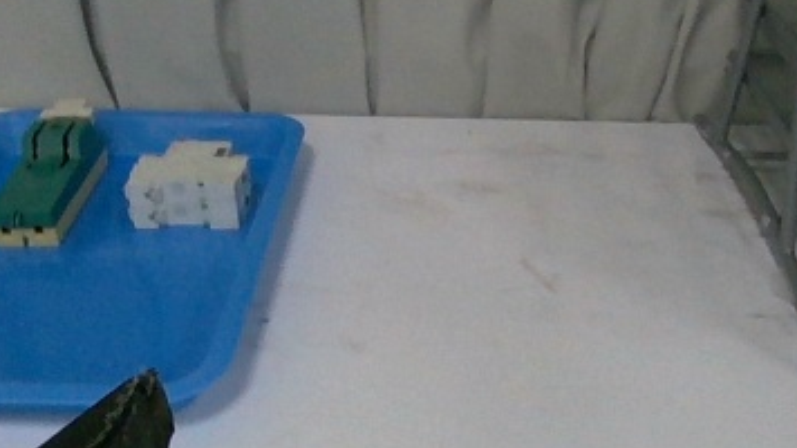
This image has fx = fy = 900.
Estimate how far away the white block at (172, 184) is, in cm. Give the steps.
Actual size ≈ 8.0 cm
Opposite edges: (126, 184), (249, 184)
Size in pixels = 249 - 126 = 123 px
Distance = focal length * actual size / size in pixels = 900 * 8.0 / 123 = 58.5 cm
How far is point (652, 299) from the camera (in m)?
0.555
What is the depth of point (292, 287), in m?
0.555
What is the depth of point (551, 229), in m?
0.620
